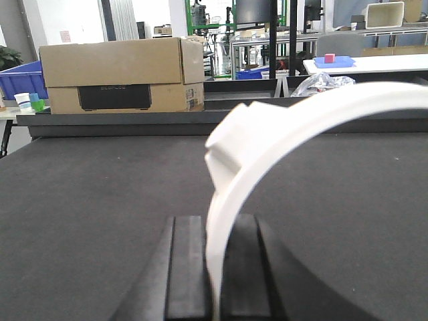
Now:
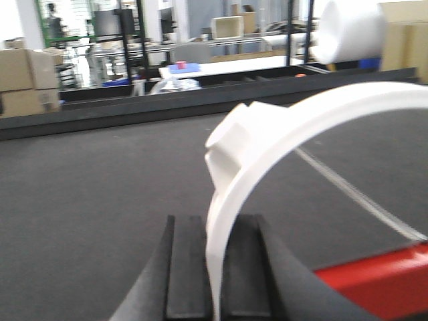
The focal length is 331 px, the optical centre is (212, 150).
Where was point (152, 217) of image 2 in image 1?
[154, 216]
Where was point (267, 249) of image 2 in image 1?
on the gripper
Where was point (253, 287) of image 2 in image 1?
on the gripper
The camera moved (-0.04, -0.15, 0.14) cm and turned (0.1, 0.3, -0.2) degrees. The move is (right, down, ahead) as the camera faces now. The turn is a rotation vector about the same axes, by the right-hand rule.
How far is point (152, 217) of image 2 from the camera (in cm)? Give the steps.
In image 1: (154, 216)
Lens distortion: small
With the camera's turn undone = (154, 216) rotated by (-0.1, -0.3, 0.2) degrees = (152, 216)
Shift in y = 216 - 217 = -1 px, too small to triangulate
Estimated depth: about 64.2 cm
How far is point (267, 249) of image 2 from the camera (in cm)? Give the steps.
In image 1: it moves with the camera, so can't triangulate
Estimated depth: about 9.3 cm
